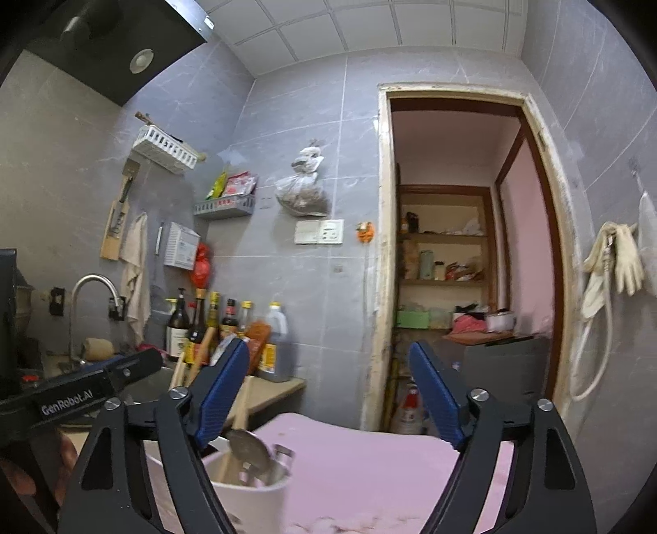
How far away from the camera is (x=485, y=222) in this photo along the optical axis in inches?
69.90

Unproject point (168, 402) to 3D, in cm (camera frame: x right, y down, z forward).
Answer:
(-5.3, 4.3, 6.5)

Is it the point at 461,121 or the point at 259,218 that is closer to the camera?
the point at 259,218

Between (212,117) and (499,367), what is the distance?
1782 mm

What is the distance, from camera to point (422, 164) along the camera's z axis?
2005 millimetres

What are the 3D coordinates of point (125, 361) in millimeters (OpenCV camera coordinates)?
(-134, 58, 121)

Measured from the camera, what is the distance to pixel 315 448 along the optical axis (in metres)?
0.349

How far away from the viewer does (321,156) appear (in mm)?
838

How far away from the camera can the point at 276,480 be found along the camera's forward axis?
13.3 centimetres

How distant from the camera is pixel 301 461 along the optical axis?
31.0 centimetres

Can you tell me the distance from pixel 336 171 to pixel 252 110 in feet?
2.326

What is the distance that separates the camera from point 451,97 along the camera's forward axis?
836 millimetres

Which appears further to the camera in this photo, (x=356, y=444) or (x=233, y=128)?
(x=233, y=128)

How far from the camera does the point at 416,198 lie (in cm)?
208.4

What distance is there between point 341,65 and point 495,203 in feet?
5.270

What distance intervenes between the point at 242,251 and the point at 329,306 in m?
0.422
